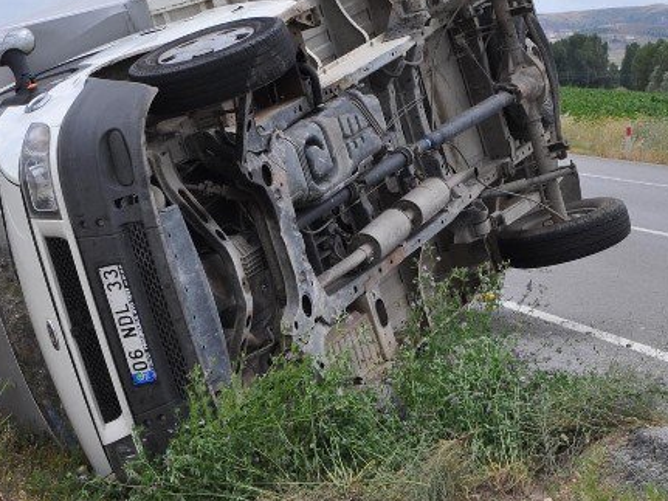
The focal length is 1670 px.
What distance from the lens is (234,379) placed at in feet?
21.3

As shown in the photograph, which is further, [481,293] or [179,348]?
[481,293]

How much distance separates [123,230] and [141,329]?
15.4 inches

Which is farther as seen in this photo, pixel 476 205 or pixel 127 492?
pixel 476 205

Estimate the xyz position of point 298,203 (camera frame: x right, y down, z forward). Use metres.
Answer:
(-0.15, -0.20, 7.20)

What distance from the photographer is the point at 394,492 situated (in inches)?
245

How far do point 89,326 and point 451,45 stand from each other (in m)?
3.63

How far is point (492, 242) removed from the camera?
9419 millimetres

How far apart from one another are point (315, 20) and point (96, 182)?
102 inches

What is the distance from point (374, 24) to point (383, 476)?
11.6 feet

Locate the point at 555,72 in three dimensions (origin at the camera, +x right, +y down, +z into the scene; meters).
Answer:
(1.27, -1.02, 9.56)

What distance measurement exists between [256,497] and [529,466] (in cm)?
106

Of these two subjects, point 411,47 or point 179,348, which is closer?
point 179,348

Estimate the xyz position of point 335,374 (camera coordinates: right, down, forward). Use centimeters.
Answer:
(1, 49, 660)

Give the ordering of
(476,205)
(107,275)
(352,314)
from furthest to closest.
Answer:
(476,205)
(352,314)
(107,275)

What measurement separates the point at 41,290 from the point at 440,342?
1.80m

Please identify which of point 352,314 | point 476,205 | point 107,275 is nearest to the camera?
point 107,275

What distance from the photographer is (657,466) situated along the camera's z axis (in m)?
6.27

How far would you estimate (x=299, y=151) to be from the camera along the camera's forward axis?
23.4 ft

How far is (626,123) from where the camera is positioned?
30.3 meters

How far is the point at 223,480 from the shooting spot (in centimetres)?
638

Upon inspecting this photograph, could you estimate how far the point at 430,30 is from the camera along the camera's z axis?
8684mm

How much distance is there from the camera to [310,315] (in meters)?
6.90
